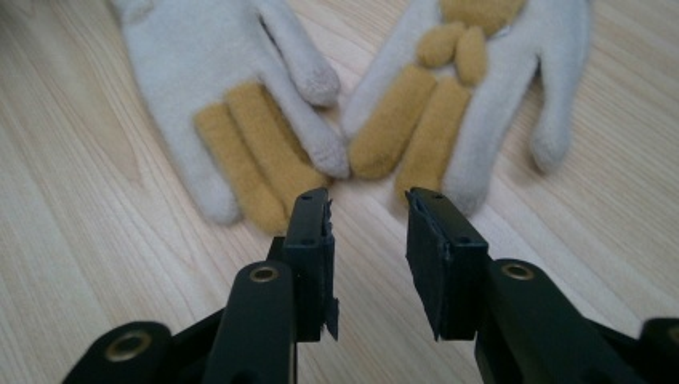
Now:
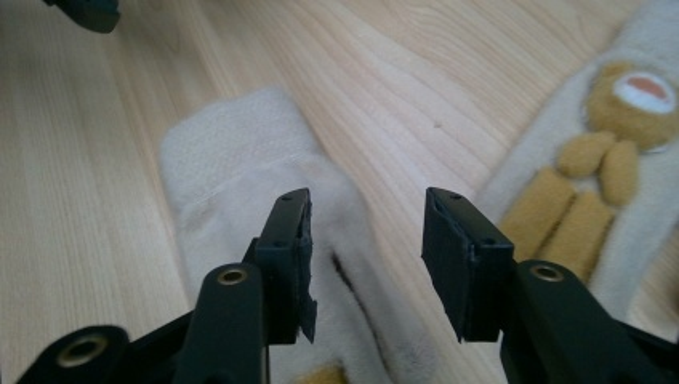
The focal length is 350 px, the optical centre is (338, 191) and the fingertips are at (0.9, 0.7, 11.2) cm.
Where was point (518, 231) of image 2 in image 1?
[385, 120]
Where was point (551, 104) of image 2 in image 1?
[410, 9]
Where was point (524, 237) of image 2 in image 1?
[392, 125]
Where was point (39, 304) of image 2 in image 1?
out of view
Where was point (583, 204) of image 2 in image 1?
[443, 87]
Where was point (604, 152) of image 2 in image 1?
[455, 39]
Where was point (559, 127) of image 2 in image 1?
[416, 25]
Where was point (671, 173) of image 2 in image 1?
[514, 49]
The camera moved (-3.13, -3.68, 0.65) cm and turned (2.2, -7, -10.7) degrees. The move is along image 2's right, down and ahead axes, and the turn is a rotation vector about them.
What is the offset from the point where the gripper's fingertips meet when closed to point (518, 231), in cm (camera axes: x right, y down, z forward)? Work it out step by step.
Match in image 1: (385, 120)
Lens distortion: small
Corrected for the turn = (385, 120) rotated by (-2.2, 7, 10.7) degrees = (440, 146)
Disparity in y = 146 - 231 = -85 px
Pixels from centre = 146 - 191 = -45 px
Depth = (focal length × move down - pixels from centre × move ahead) / disparity = (350 × (-3.68) - (-45) × 0.65) / (-85) = (-1288 - (-29.25)) / (-85) = -1258.75 / (-85) = 14.8 cm
Right of the camera = (x - centre x) × depth / focal length = (518 - 338) × 14.8 / 350 = 7.6 cm
Down from the camera = (y - centre y) × depth / focal length = (231 - 191) × 14.8 / 350 = 1.7 cm
From the fingertips = (right, down, depth) - fingertips = (7.6, 1.7, 14.8) - (0.9, 0.7, 11.2) = (6.7, 1.0, 3.6) cm
Between the fingers? no
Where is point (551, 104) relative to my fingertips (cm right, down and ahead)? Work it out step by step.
Match in image 1: (410, 9)
Lens distortion: small
Corrected for the turn = (410, 9) rotated by (-2.2, 7, 10.7) degrees = (486, 40)
Disparity in x = 486 - 551 = -65 px
Pixels from centre = 486 - 338 = 148 px
Depth = (focal length × move right - pixels from centre × move ahead) / disparity = (350 × (-3.13) - 148 × 0.65) / (-65) = (-1095.5 - 96.2) / (-65) = -1191.7 / (-65) = 18.3 cm
Right of the camera ≈ 11.3 cm
Down from the camera ≈ -4.6 cm
From the fingertips = (right, down, depth) - fingertips = (11.3, -4.6, 18.3) - (0.9, 0.7, 11.2) = (10.4, -5.3, 7.1) cm
Between the fingers? no
